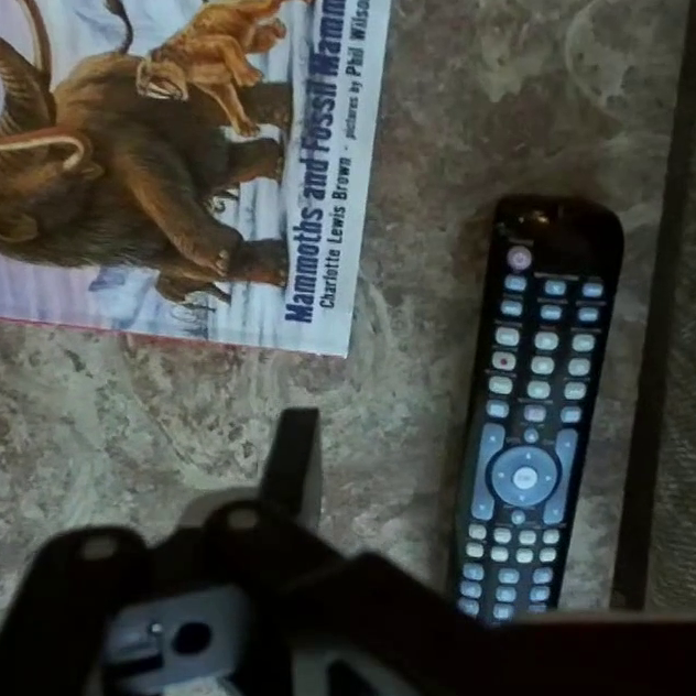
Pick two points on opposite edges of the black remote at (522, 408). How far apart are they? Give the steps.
Real span ~ 4.6 cm
Opposite edges: (471, 401), (590, 419)
Span in the image = sqrt((590 - 471)**2 + (419 - 401)**2) = 120 px
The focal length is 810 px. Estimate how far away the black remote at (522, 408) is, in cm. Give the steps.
Distance = focal length * real span / span in the image = 810 * 4.6 / 120 = 31.0 cm
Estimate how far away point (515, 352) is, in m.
0.30
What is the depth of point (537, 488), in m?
0.32
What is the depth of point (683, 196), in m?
0.29
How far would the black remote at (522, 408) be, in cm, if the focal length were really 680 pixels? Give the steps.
Distance = focal length * real span / span in the image = 680 * 4.6 / 120 = 26.1 cm
